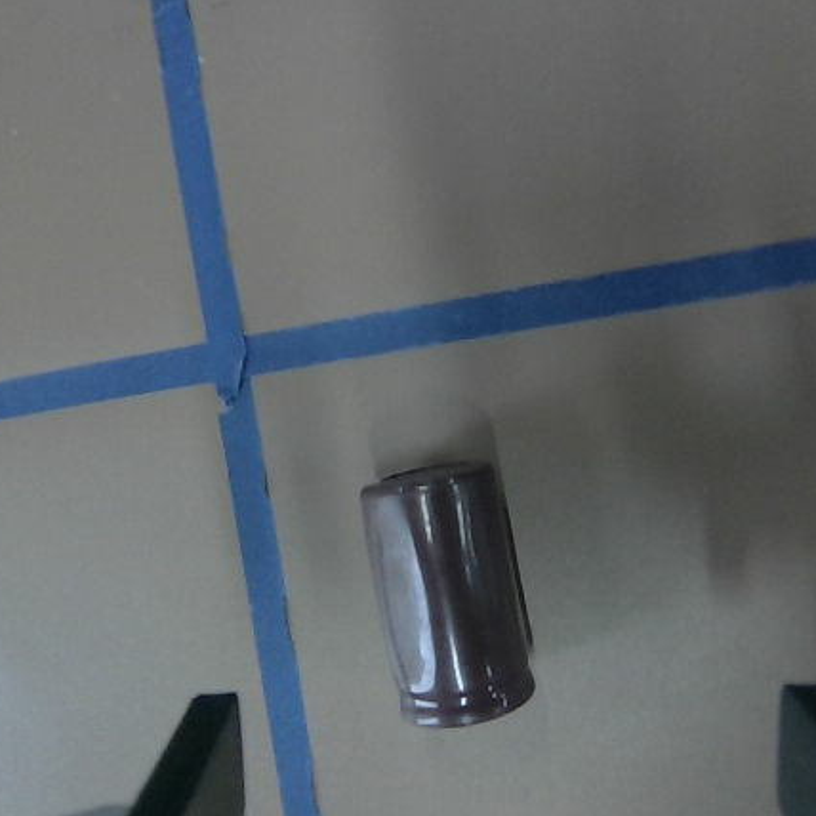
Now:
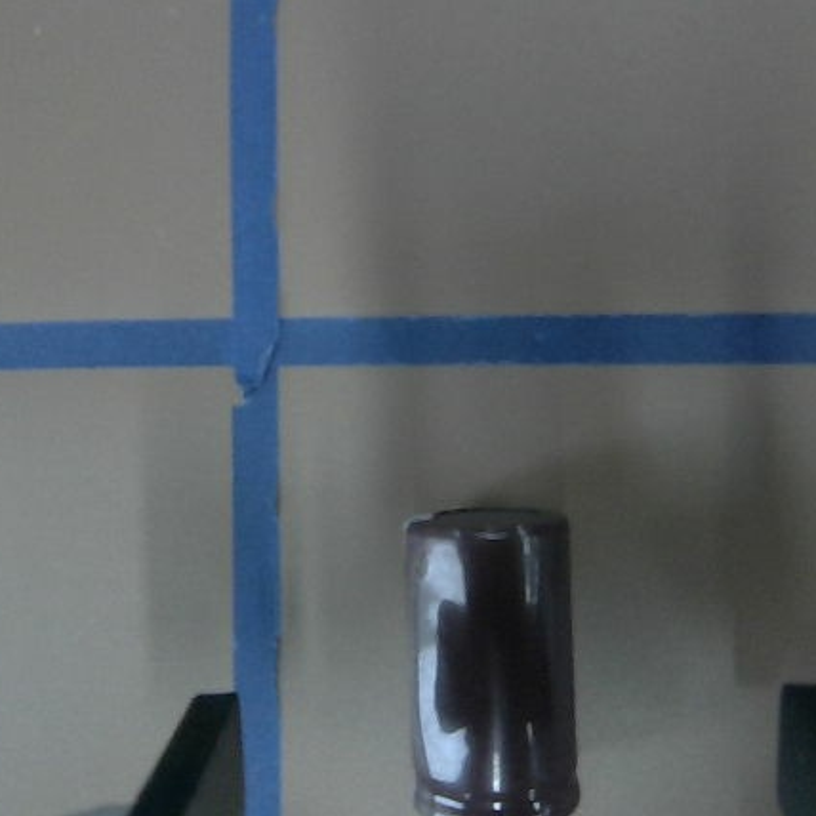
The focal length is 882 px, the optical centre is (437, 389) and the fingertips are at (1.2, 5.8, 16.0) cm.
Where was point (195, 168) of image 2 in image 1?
[156, 224]
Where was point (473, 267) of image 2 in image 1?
[394, 268]
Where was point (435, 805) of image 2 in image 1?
[417, 710]
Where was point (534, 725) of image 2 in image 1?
[482, 633]
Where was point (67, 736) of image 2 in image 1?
[131, 701]
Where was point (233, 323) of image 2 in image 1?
[208, 346]
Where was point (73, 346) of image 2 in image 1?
[84, 385]
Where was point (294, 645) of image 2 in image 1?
[298, 601]
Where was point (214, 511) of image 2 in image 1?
[217, 503]
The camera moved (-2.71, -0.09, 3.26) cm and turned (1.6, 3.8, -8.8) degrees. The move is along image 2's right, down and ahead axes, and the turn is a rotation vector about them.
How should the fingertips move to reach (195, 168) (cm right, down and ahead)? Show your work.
Match in image 1: (156, 224)
Lens distortion: small
Without the rotation = (156, 224) rotated by (-1.6, -3.8, 8.8) degrees = (120, 200)
Shift in x = 120 - 195 = -75 px
Pixels from centre = 120 - 437 = -317 px
Depth = (focal length * move right - pixels from centre * move ahead) / shift = (882 * (-2.71) - (-317) * 3.26) / (-75) = (-2390.22 - (-1033.42)) / (-75) = -1356.8 / (-75) = 18.1 cm
Right of the camera = (x - centre x) * depth / focal length = (195 - 437) * 18.1 / 882 = -5.0 cm
Down from the camera = (y - centre y) * depth / focal length = (168 - 389) * 18.1 / 882 = -4.5 cm
From the fingertips = (right, down, depth) - fingertips = (-5.0, -4.5, 18.1) - (1.2, 5.8, 16.0) = (-6.2, -10.3, 2.1) cm
Would the fingertips close on that exact spot? no
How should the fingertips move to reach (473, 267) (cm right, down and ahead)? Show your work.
Match in image 1: (394, 268)
Lens distortion: small
Without the rotation = (394, 268) rotated by (-1.6, -3.8, 8.8) degrees = (353, 283)
Shift in x = 353 - 473 = -120 px
Pixels from centre = 353 - 437 = -84 px
Depth = (focal length * move right - pixels from centre * move ahead) / shift = (882 * (-2.71) - (-84) * 3.26) / (-120) = (-2390.22 - (-273.84)) / (-120) = -2116.38 / (-120) = 17.6 cm
Right of the camera = (x - centre x) * depth / focal length = (473 - 437) * 17.6 / 882 = 0.7 cm
Down from the camera = (y - centre y) * depth / focal length = (267 - 389) * 17.6 / 882 = -2.4 cm
From the fingertips = (right, down, depth) - fingertips = (0.7, -2.4, 17.6) - (1.2, 5.8, 16.0) = (-0.5, -8.2, 1.6) cm
Would the fingertips close on that exact spot? no
